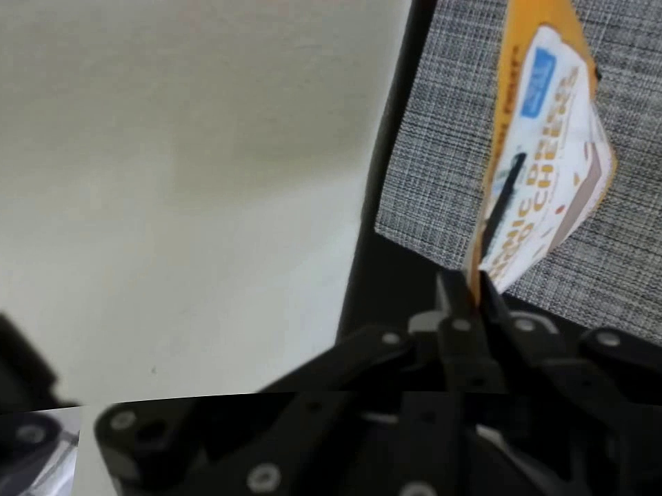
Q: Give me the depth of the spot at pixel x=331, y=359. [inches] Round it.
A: ~4 in.
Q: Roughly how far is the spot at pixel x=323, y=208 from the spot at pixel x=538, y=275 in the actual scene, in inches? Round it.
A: ~7 in.
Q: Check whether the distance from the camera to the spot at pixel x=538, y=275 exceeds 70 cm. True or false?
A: False.
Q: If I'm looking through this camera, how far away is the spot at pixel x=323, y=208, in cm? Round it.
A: ~37 cm.
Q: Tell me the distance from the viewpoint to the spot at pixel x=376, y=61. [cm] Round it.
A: ~36 cm.
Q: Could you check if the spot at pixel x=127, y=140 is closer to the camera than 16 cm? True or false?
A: False.
